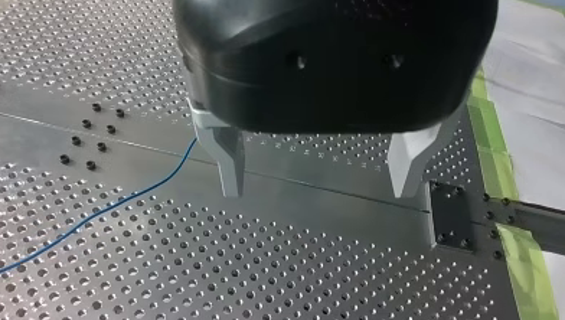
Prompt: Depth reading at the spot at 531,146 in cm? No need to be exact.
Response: about 69 cm

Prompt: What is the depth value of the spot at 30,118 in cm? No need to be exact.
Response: about 53 cm

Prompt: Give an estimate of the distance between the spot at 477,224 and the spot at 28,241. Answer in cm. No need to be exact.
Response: about 52 cm

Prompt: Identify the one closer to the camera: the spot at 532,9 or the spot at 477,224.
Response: the spot at 477,224

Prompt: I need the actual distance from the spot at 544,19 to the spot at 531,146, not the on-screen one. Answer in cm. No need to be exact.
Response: about 48 cm

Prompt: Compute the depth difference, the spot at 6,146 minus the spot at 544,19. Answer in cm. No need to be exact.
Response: about -51 cm

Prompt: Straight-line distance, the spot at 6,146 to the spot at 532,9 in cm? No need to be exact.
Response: about 109 cm

